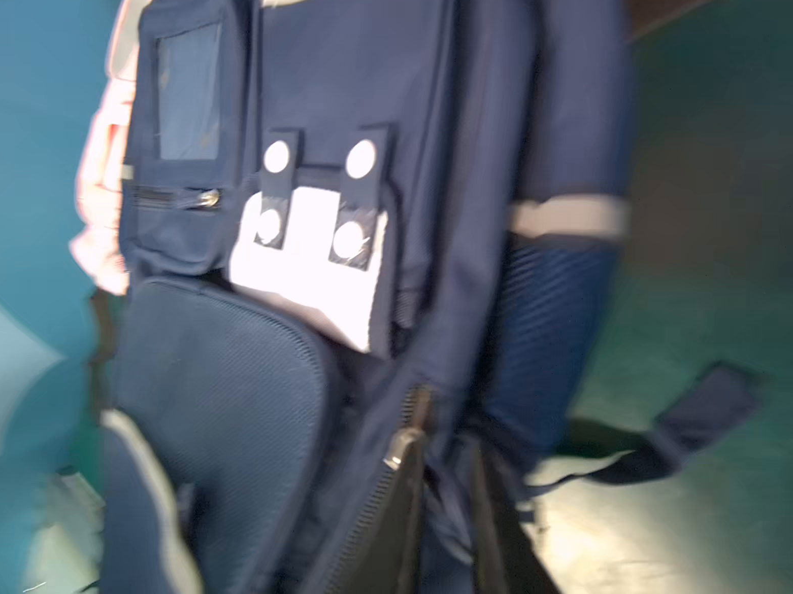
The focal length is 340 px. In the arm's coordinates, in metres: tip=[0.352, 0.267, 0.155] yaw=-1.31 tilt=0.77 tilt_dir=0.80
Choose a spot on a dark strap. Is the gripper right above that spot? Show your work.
Dark strap: at (699, 422)
Spot straight below the gripper: (473, 449)
Offset right in the picture ≈ 0.086 m
Offset up in the picture ≈ -0.003 m
Picture right, in the arm's axes = (cos(yaw), sin(yaw)) = (cos(-1.31), sin(-1.31)) = (0.258, -0.966)
Picture up, in the arm's axes = (-sin(yaw), cos(yaw)) = (0.966, 0.258)
Move = offset right × picture right + offset up × picture up = 0.086 × (0.258, -0.966) + (-0.003) × (0.966, 0.258) = (0.019, -0.084) m
New position = tip + move = (0.352, 0.267) + (0.019, -0.084) = (0.371, 0.183) m
Length of the move = √(0.019² + (-0.084)²) = 0.086 m
Lined up (within 0.02 m)? 0.086 ≥ 0.02, so no
